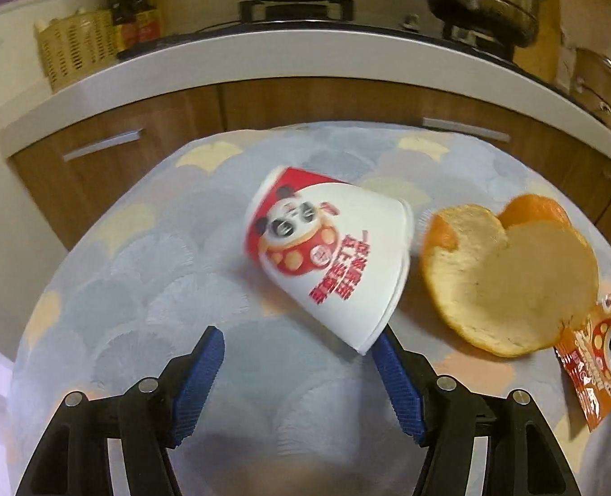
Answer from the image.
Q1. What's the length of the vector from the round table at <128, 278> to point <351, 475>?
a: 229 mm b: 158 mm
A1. b

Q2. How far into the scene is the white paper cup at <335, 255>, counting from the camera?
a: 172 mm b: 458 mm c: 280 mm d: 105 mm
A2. d

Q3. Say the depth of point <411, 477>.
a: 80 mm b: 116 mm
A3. a

